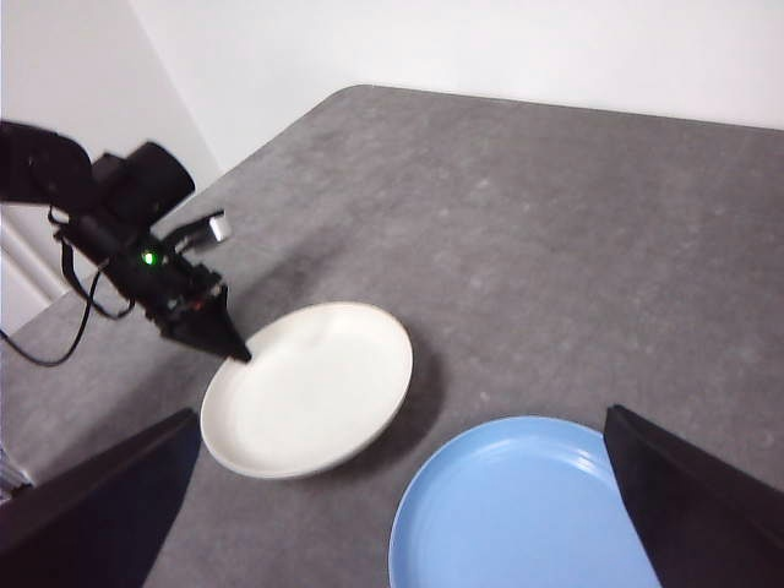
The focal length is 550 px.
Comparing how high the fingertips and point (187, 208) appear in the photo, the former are lower.
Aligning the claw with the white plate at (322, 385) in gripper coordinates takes 7.5 cm left and 20.0 cm down.
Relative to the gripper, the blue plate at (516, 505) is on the right.
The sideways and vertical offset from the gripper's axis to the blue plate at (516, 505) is 8.5 cm right and 22.6 cm down.
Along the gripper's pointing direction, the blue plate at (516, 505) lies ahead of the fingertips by 22.4 cm.
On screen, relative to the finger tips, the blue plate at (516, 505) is lower.
